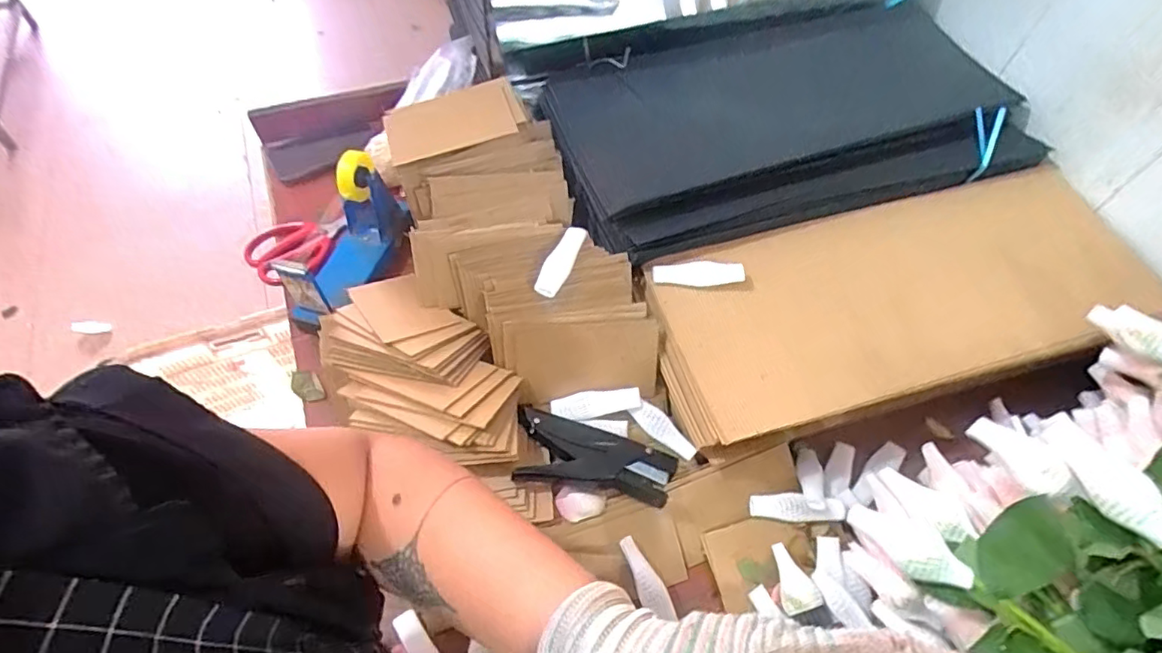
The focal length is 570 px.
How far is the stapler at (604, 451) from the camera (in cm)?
52.9
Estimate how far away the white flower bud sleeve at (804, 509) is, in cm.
54.8
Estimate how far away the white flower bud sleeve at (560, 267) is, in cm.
57.0
